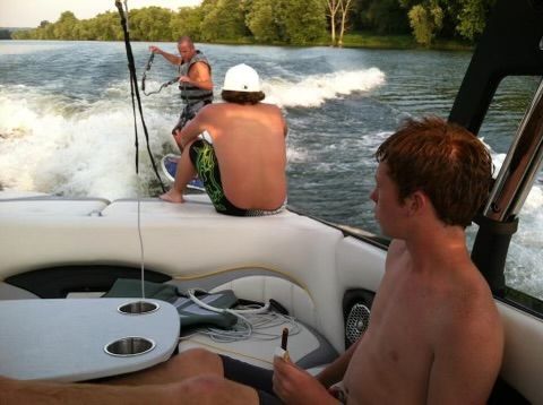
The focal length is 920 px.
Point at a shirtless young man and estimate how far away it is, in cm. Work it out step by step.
Position in the image: (235, 149)
Endpoints: (230, 214), (242, 65)
Size in the image = √((242 - 230)² + (214 - 65)²) = 149 px
Actual size ≈ 81.3 cm
Distance from the camera = focal length · actual size / size in the image = 920 · 81.3 / 149 = 502.0 cm
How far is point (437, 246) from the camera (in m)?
3.012
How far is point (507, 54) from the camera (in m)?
3.485
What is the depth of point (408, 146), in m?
3.006
